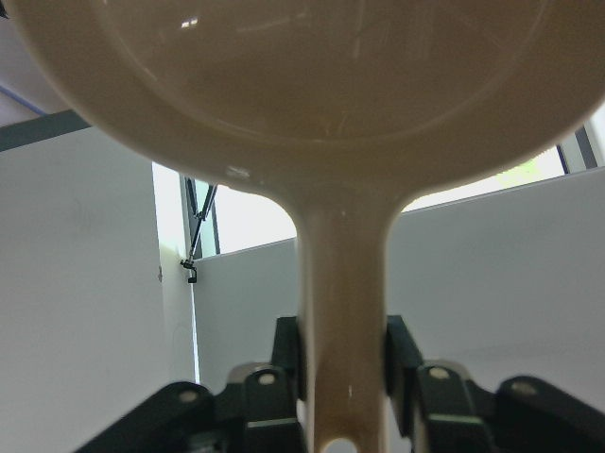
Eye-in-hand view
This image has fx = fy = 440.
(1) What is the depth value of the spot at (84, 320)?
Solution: It's about 1.83 m away.
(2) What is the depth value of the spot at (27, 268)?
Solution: It's about 1.93 m away.
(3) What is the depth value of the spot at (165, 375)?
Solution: It's about 1.72 m away.
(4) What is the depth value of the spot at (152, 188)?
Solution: It's about 1.82 m away.
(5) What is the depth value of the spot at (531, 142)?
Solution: It's about 0.16 m away.
